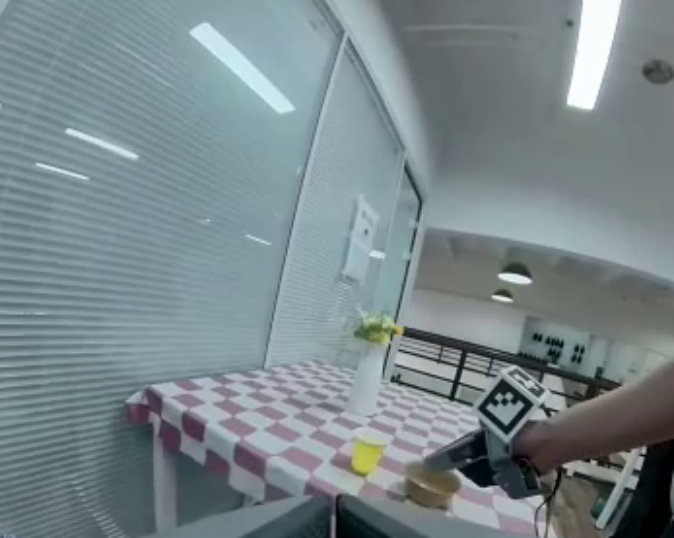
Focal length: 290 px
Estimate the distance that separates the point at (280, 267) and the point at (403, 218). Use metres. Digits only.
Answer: 1.814
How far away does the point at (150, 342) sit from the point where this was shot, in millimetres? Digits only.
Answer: 731
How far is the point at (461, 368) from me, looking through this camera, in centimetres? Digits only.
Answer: 280.2
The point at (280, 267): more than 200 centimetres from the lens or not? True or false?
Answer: false
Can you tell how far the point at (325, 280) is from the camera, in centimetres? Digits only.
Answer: 156.5
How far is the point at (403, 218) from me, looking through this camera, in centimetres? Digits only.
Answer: 277.4
